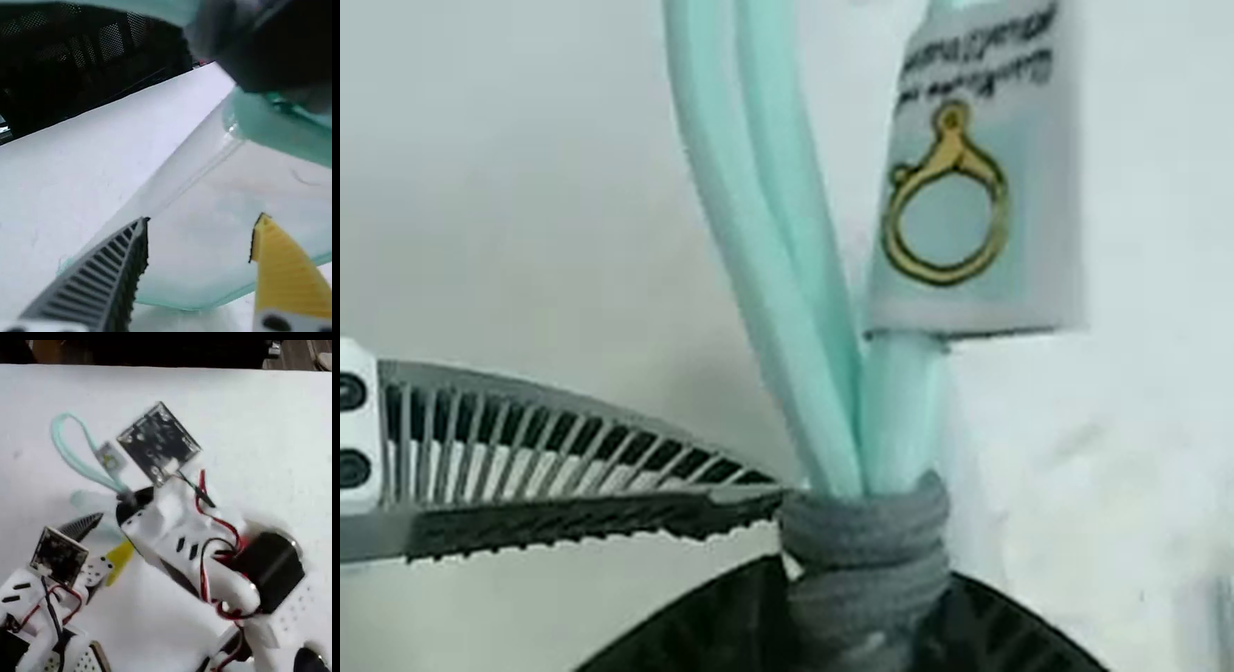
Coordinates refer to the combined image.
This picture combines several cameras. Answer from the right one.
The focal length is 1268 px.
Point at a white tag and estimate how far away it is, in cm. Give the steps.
Position in the image: (972, 176)
Endpoints: (975, 3), (975, 337)
Apparent size = 337 - 3 = 334 px
Actual size: about 3.3 cm
Depth = focal length * actual size / apparent size = 1268 * 3.3 / 334 = 12.5 cm
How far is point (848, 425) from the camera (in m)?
0.13
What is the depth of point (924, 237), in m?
0.12
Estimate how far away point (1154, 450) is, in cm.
36.0
